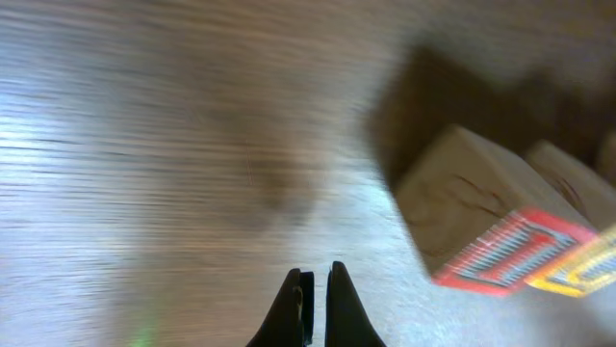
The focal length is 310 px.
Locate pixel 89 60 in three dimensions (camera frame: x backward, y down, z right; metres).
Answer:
(-0.060, -0.022, -0.043)

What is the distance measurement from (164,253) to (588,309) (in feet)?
0.81

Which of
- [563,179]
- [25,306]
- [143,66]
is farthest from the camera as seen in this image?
[25,306]

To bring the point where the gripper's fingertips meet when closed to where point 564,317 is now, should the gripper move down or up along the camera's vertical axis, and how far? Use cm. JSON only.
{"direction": "down", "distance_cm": 5.7}

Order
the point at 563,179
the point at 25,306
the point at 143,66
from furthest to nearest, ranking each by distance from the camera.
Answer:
the point at 25,306
the point at 563,179
the point at 143,66

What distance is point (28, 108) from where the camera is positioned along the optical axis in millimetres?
65

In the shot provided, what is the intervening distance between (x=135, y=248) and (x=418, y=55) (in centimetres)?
9.8

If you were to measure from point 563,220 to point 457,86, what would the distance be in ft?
0.12

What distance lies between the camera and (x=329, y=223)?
0.337 feet

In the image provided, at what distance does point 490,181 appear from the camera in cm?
6.9

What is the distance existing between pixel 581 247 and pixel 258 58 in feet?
0.29

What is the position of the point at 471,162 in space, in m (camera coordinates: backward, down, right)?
(-0.074, -0.003, 0.039)

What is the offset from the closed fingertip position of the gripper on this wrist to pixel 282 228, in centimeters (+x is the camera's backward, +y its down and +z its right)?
(-0.6, -1.6, -0.8)

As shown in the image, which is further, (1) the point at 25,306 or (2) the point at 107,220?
(1) the point at 25,306

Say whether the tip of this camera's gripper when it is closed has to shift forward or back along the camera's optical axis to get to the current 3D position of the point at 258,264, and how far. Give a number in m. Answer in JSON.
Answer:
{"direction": "forward", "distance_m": 0.018}

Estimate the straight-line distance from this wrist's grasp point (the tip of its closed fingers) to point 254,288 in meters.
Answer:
0.04

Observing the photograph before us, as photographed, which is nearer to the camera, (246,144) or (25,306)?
(246,144)

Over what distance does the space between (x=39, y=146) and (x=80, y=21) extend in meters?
0.03

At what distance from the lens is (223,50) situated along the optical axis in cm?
6.3

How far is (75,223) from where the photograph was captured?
0.09 metres

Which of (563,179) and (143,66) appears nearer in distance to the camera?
(143,66)

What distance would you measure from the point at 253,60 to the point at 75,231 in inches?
2.91

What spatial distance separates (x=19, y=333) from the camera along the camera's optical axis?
0.12 metres

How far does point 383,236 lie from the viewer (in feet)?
0.37

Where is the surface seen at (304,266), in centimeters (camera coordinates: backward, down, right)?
(-11.8, 3.5, -0.2)

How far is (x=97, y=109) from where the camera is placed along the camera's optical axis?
6.7 centimetres

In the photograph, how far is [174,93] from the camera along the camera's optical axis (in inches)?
2.64
